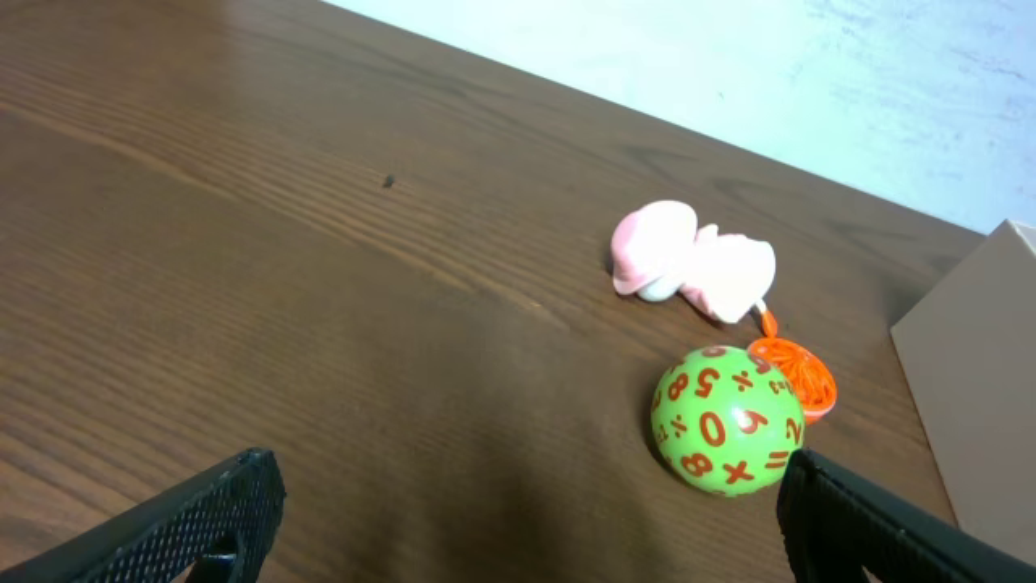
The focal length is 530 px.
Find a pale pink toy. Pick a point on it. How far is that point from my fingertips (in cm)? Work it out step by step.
Where the fingertips would meet: pixel (515, 478), depth ≈ 9.5 cm
Pale pink toy: pixel (674, 258), depth ≈ 31.2 cm
Ahead = object depth - fingertip depth = 31.2 - 9.5 = 21.7 cm
Right of the fingertips ≈ 9.2 cm
Down from the fingertips ≈ -5.4 cm
Distance = sqrt(ahead^2 + right^2 + down^2) = sqrt(21.7^2 + 9.2^2 + (-5.4)^2) = 24.2 cm
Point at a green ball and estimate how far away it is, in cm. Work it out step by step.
Location: (729, 426)
Opposite edges: (693, 484), (759, 358)
Size in pixels = sqrt((759 - 693)^2 + (484 - 358)^2) = 142 px
True size ≈ 6.2 cm
Distance = focal length * true size / size in pixels = 530 * 6.2 / 142 = 23.1 cm
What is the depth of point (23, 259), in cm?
25.8
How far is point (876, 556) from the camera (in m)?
0.066
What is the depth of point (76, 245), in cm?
27.2
